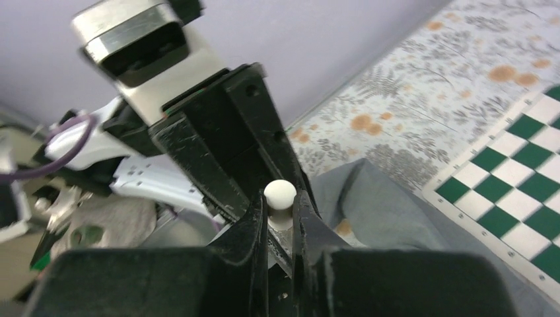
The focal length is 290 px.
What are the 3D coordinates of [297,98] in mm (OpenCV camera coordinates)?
(41, -177, 795)

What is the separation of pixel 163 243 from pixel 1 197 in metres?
0.35

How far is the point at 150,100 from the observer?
0.17 meters

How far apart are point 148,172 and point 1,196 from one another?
0.32m

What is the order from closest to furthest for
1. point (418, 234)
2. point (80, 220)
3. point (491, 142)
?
point (418, 234), point (491, 142), point (80, 220)

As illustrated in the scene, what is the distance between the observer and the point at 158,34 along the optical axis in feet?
0.43

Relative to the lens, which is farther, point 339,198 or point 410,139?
point 410,139

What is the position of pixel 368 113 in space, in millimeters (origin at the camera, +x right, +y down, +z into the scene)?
(192, -108, 635)

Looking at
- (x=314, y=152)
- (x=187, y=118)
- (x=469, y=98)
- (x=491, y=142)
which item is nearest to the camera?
(x=187, y=118)

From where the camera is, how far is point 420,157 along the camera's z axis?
0.52 metres

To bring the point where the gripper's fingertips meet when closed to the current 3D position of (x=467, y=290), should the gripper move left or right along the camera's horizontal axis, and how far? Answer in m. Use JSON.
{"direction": "right", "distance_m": 0.021}

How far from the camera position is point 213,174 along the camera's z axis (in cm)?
16.9

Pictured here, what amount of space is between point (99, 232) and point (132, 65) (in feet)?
2.46

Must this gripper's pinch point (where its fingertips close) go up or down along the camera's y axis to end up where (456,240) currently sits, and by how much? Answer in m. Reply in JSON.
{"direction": "down", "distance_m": 0.088}

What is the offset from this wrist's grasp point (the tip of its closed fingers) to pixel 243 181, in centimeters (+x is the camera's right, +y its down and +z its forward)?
(-2.8, -0.4, 5.7)

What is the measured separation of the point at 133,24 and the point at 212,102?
5.8 centimetres

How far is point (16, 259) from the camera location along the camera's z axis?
2.18 m

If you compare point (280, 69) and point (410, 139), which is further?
point (280, 69)

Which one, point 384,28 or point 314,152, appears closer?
point 314,152

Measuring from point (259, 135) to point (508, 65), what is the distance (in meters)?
0.58

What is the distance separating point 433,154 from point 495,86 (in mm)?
172

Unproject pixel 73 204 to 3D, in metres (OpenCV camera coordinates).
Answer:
(-0.862, 0.176, 1.165)

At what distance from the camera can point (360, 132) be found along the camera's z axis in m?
0.62

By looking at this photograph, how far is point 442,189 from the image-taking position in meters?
0.46

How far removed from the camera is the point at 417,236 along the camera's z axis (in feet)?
1.28

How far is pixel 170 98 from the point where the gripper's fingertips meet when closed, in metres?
0.09

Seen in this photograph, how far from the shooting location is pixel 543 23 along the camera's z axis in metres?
0.53
